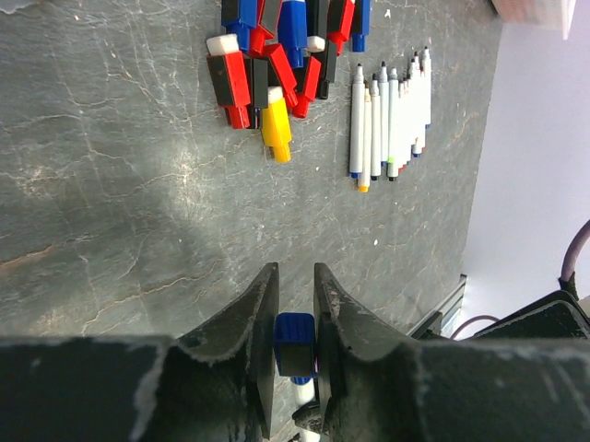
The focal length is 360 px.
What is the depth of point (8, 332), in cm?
12.0
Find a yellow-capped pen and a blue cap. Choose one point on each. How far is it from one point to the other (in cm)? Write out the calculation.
Yellow-capped pen: at (275, 129), depth ≈ 19.5 cm
Blue cap: at (359, 46), depth ≈ 25.4 cm
Gap in the image plane ≈ 9.3 cm
Depth gap = 25.4 - 19.5 = 5.9 cm
Distance = √(gap in the image plane² + depth gap²) = √(9.3² + 5.9²) = 11.0 cm
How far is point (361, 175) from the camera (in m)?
0.29
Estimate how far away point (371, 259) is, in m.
0.36
